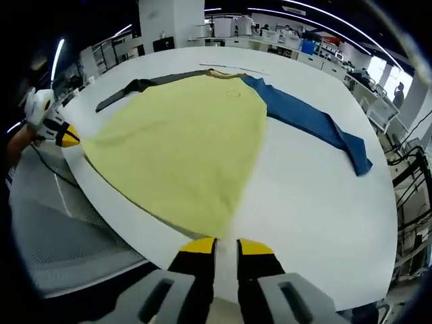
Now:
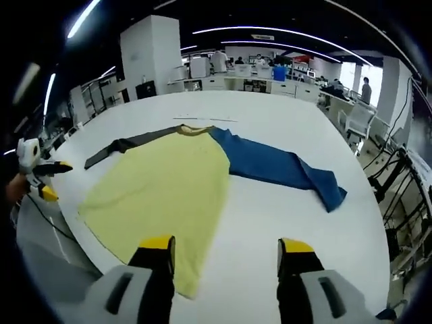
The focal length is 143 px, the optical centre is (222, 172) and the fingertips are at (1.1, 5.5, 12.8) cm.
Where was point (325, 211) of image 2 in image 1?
[354, 174]
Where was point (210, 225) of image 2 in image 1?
[247, 161]
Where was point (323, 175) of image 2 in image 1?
[355, 140]
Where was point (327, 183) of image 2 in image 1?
[357, 148]
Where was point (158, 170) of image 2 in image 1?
[186, 104]
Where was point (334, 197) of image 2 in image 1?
[363, 163]
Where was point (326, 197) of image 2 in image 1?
[357, 161]
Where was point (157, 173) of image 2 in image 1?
[184, 107]
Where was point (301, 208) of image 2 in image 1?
[333, 165]
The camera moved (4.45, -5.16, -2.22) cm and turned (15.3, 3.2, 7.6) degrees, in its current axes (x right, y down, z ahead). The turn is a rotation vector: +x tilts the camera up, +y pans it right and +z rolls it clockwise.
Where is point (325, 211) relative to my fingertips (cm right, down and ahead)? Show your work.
In image 1: (354, 174)
Lens distortion: too large to triangulate
Depth by eye ≈ 21.0 cm
Right of the camera ≈ 19.1 cm
Down from the camera ≈ 7.3 cm
From the fingertips = (right, down, depth) - fingertips = (19.1, 7.3, 21.0) - (1.1, 5.5, 12.8) = (18.0, 1.8, 8.2) cm
If I closed now, would that point be between the fingertips? no
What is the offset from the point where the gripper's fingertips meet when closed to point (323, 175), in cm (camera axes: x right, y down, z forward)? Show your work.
In image 1: (355, 140)
Lens distortion: too large to triangulate
Depth by eye ≈ 25.3 cm
Right of the camera ≈ 21.8 cm
Down from the camera ≈ 0.6 cm
From the fingertips = (right, down, depth) - fingertips = (21.8, 0.6, 25.3) - (1.1, 5.5, 12.8) = (20.7, -4.9, 12.5) cm
If I closed now, would that point be between the fingertips? no
